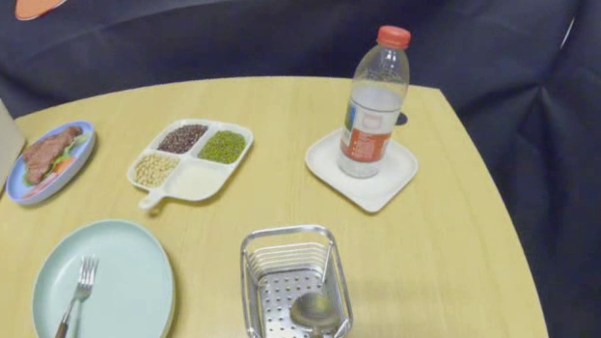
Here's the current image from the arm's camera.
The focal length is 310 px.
Can you tell me which is farther away, the spot at pixel (416, 323) or the pale green plate seen at (129, 268)? -> pale green plate seen at (129, 268)
Can you tell me which is farther away, the spot at pixel (591, 308) or the spot at pixel (169, 239)? -> spot at pixel (591, 308)
Can you tell me which is farther away, the spot at pixel (203, 302) or the spot at pixel (190, 46)? -> spot at pixel (190, 46)
need distance the pale green plate seen at (129, 268) to the spot at pixel (591, 308)
I need it in millimetres. Digits only. -> 953
